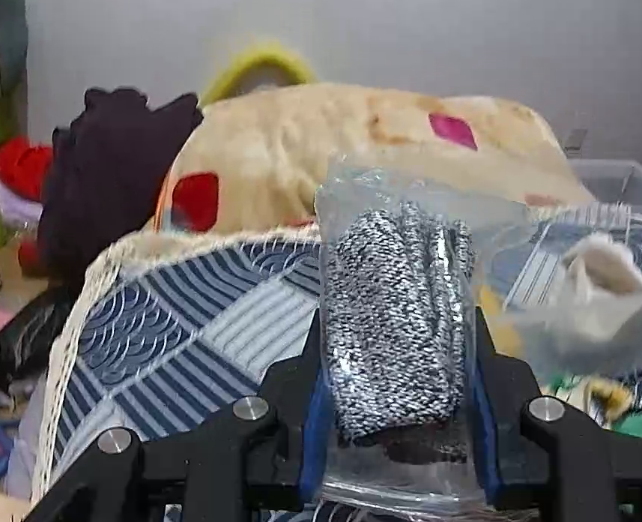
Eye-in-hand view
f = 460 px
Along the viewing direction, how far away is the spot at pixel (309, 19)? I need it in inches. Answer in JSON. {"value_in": 54.0}
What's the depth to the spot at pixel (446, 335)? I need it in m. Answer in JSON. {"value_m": 0.098}
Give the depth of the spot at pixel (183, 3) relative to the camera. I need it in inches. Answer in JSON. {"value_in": 51.0}
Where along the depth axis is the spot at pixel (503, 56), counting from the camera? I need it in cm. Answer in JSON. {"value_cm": 148.3}
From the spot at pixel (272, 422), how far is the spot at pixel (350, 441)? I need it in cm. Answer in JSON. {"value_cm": 2.5}
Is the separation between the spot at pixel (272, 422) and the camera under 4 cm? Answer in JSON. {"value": false}
